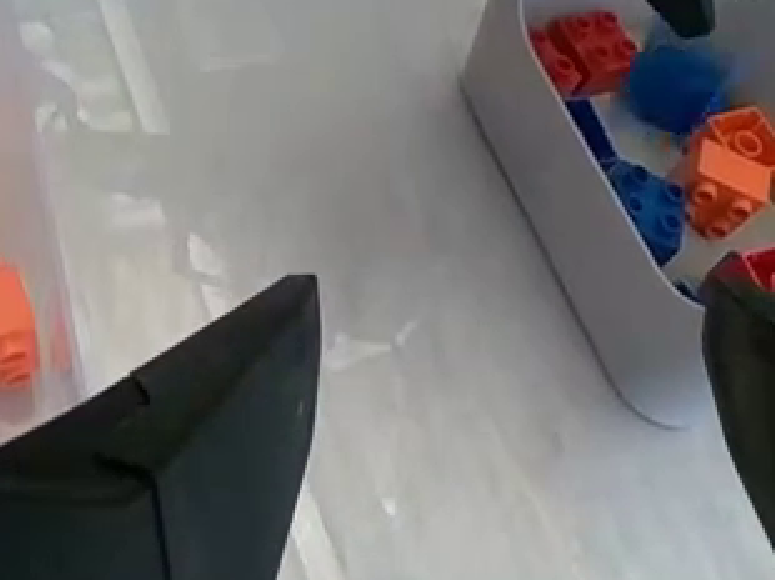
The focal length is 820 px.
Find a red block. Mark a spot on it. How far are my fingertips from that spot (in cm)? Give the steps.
Where the fingertips would meet: at (509, 320), depth ≈ 10.9 cm
Red block: at (588, 36), depth ≈ 36.6 cm
Forward = object depth - fingertip depth = 36.6 - 10.9 = 25.7 cm
Right of the fingertips ≈ 6.1 cm
Down from the fingertips ≈ -8.4 cm
Distance = sqrt(forward^2 + right^2 + down^2) = sqrt(25.7^2 + 6.1^2 + (-8.4)^2) = 27.7 cm
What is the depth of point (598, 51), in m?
0.362
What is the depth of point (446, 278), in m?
0.302
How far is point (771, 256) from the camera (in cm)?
29.2
